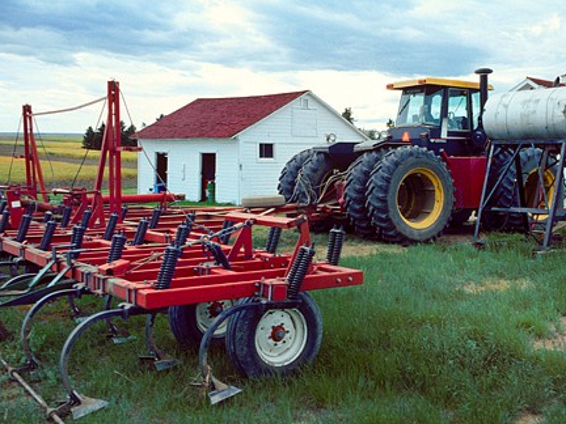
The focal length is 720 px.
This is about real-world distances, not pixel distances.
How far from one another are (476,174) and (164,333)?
26.7ft

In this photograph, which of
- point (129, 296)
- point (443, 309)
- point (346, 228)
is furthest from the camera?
point (346, 228)

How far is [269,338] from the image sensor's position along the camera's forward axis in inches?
201

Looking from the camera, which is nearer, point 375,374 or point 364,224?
point 375,374

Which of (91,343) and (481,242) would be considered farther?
(481,242)

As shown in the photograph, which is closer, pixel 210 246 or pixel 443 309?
pixel 210 246

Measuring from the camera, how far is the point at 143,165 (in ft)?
85.1

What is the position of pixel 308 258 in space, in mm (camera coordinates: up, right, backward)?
(-318, 177, -4912)

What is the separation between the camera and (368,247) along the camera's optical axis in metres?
11.8

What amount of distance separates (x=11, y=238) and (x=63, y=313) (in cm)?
103

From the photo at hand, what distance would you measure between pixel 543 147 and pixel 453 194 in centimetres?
202

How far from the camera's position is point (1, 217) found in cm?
859

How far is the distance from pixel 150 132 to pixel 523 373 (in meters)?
22.7

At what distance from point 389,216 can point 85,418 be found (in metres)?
7.73

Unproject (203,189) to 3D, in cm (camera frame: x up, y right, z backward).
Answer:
(76, -262, -2452)

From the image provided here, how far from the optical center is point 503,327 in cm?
596

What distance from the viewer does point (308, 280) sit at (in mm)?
5178

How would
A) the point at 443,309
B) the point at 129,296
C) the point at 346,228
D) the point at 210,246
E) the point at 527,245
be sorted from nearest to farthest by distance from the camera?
the point at 129,296, the point at 210,246, the point at 443,309, the point at 527,245, the point at 346,228

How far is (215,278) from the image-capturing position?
519cm

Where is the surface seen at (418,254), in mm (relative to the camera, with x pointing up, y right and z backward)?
(-630, 2010, -10500)

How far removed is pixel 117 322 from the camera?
6995 millimetres

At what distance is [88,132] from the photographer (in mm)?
33002

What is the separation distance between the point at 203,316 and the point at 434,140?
7.98 m
